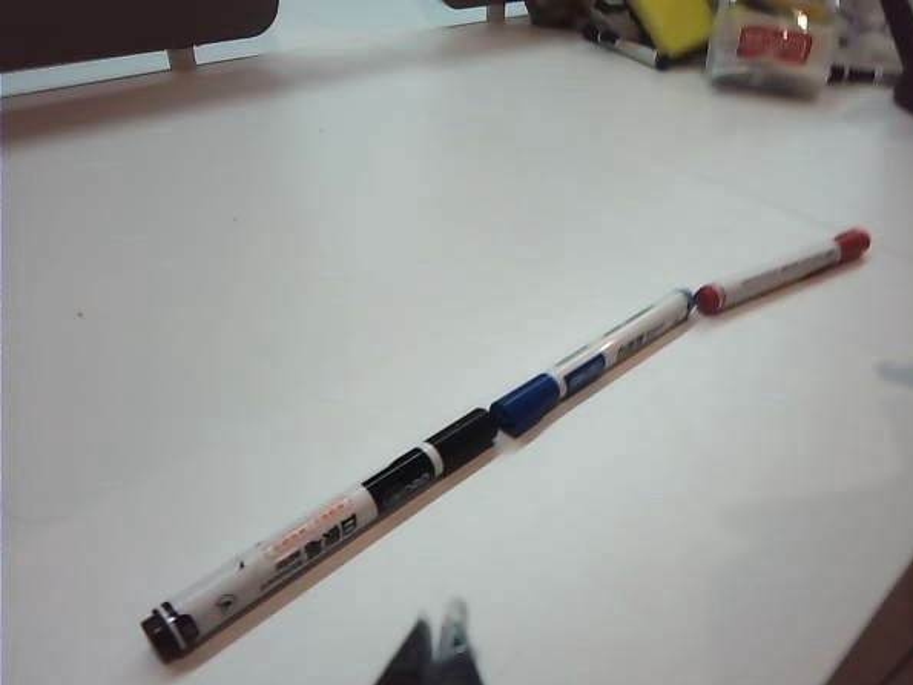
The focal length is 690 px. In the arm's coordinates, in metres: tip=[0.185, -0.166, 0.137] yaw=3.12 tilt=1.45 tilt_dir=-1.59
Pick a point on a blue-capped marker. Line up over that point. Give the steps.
Blue-capped marker: pixel (527, 403)
Spot straight below the gripper: below the picture
Gap right in the picture ≈ 0.016 m
Gap up in the picture ≈ 0.177 m
Picture right, in the arm's axes = (cos(yaw), sin(yaw)) = (cos(3.12), sin(3.12)) = (-1.000, 0.022)
Picture up, in the arm's axes = (-sin(yaw), cos(yaw)) = (-0.022, -1.000)
Move = gap right × picture right + gap up × picture up = 0.016 × (-1.000, 0.022) + 0.177 × (-0.022, -1.000) = (-0.020, -0.177) m
New position = tip + move = (0.185, -0.166) + (-0.020, -0.177) = (0.165, -0.343) m
Length of the move = √((-0.020)² + (-0.177)²) = 0.178 m
Lined up already (within 0.02 m)? 0.178 ≥ 0.02, so no
